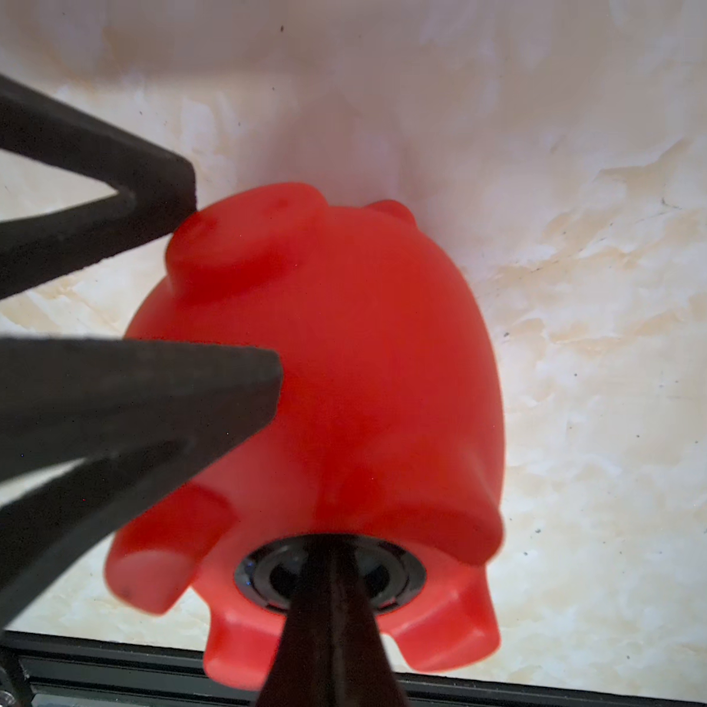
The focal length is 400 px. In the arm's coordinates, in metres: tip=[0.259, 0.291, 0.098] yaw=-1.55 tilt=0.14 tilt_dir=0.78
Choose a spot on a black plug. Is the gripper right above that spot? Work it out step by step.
Black plug: at (264, 572)
Going straight down, the gripper lands at: (352, 385)
Error right in the image: about -0.014 m
Error up in the image: about 0.004 m
Image right, in the arm's axes = (cos(yaw), sin(yaw)) = (cos(-1.55), sin(-1.55)) = (0.021, -1.000)
Image up, in the arm's axes = (-sin(yaw), cos(yaw)) = (1.000, 0.021)
Move = error right * image right + error up * image up = -0.014 * (0.021, -1.000) + 0.004 * (1.000, 0.021) = (0.004, 0.014) m
Goal = tip + move = (0.259, 0.291) + (0.004, 0.014) = (0.263, 0.305) m
Length of the move = sqrt(0.004^2 + 0.014^2) = 0.015 m
Lined up (within 0.02 m)? 0.015 < 0.02, so yes
